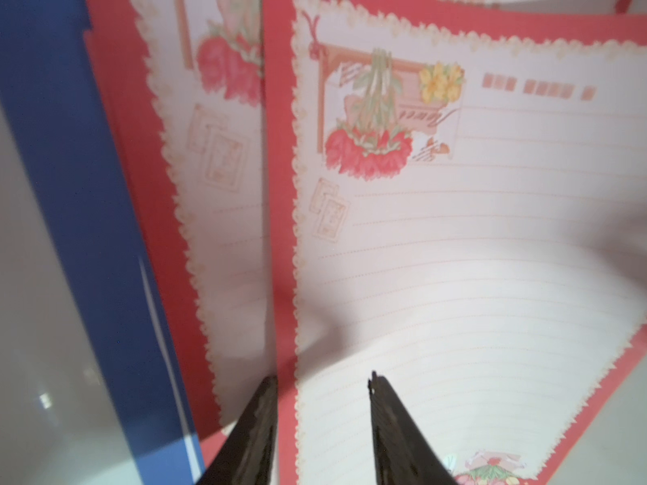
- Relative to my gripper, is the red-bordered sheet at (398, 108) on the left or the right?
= right
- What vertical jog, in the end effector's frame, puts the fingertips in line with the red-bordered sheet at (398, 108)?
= Up: 8.4 cm.
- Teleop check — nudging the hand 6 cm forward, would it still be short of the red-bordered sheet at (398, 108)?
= No.
